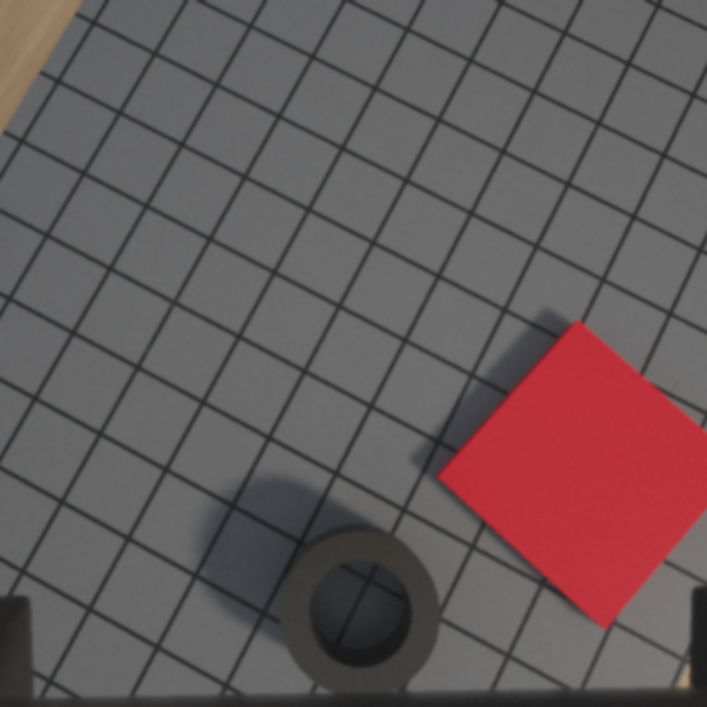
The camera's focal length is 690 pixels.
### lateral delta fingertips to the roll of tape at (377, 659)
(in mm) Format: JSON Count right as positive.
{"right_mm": 14}

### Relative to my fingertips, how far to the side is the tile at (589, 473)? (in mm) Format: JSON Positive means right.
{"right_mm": 86}

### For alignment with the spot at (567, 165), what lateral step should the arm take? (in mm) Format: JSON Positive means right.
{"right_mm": 87}

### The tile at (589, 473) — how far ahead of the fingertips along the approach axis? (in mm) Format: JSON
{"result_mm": 117}

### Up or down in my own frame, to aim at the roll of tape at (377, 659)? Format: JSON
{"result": "down"}

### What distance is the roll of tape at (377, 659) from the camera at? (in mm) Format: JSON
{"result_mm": 216}

